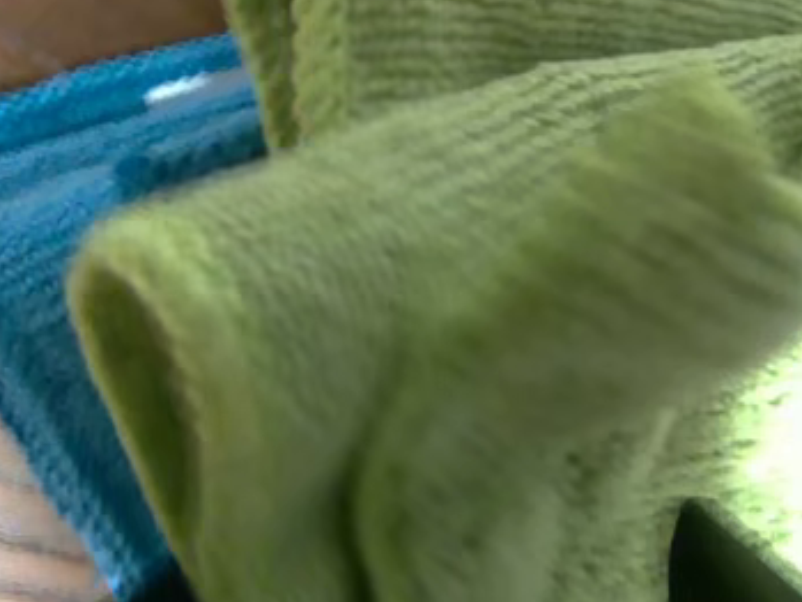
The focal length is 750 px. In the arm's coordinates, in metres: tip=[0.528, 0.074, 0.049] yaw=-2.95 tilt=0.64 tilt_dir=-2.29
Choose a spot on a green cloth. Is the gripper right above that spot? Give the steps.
Green cloth: pixel (566, 304)
Where the gripper would land: (460, 531)
Offset right in the picture ≈ 0.002 m
Offset up in the picture ≈ 0.031 m
Picture right, in the arm's axes = (cos(yaw), sin(yaw)) = (cos(-2.95), sin(-2.95)) = (-0.982, -0.190)
Picture up, in the arm's axes = (-sin(yaw), cos(yaw)) = (0.190, -0.982)
Move = offset right × picture right + offset up × picture up = 0.002 × (-0.982, -0.190) + 0.031 × (0.190, -0.982) = (0.004, -0.031) m
Goal = tip + move = (0.528, 0.074) + (0.004, -0.031) = (0.532, 0.043) m
Length of the move = √(0.004² + (-0.031)²) = 0.031 m
Lined up (within 0.02 m)? 0.031 ≥ 0.02, so no
